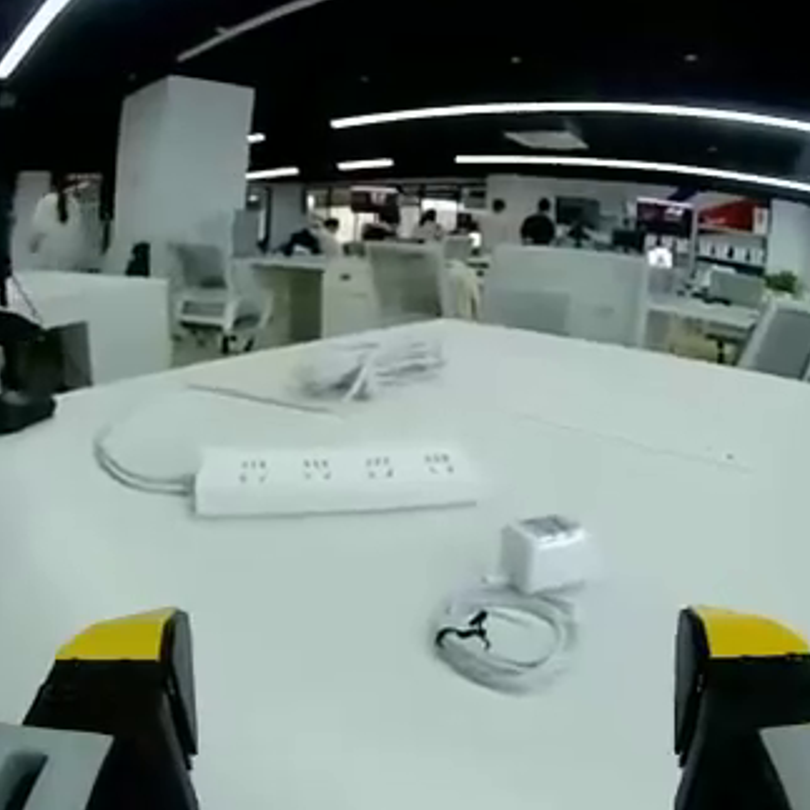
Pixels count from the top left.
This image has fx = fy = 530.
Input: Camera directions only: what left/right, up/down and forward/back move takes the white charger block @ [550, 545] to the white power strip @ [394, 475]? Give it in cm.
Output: left 9.2, up 2.3 and forward 10.4
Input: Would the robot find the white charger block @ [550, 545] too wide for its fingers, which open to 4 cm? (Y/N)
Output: Y.
